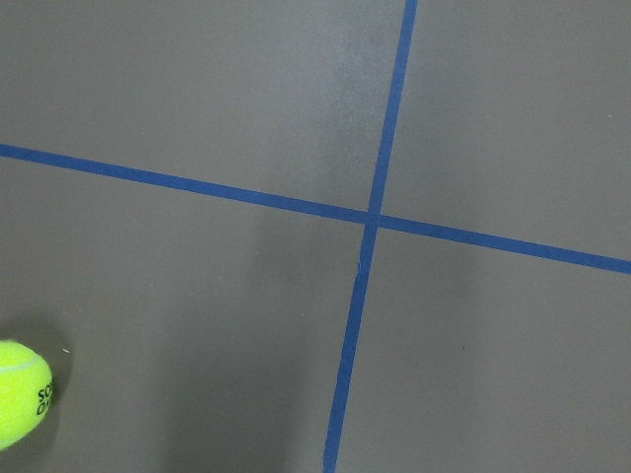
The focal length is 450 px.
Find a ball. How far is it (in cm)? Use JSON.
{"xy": [25, 371], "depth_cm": 29.0}
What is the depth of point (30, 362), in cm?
30.0
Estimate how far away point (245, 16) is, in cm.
39.3
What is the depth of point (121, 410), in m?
0.33
